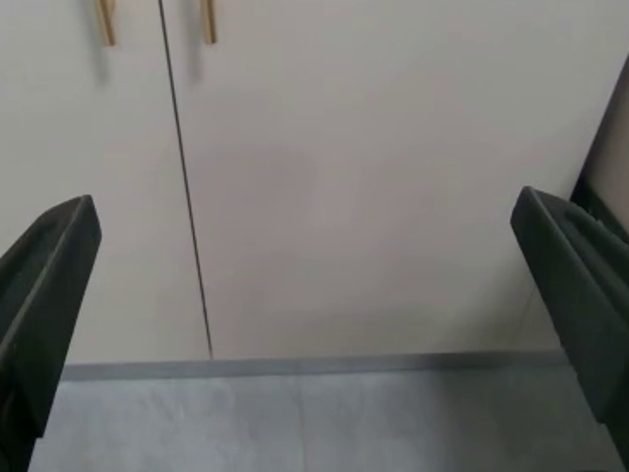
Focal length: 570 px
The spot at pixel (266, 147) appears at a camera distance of 54 cm.
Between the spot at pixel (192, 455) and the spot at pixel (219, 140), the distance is 48 cm.
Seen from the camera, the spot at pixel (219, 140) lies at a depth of 53 cm.
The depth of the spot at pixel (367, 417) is 84 cm.
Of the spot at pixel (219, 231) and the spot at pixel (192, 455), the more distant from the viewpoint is the spot at pixel (192, 455).
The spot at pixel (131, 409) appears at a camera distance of 83 cm.
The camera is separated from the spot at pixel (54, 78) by 47 cm.
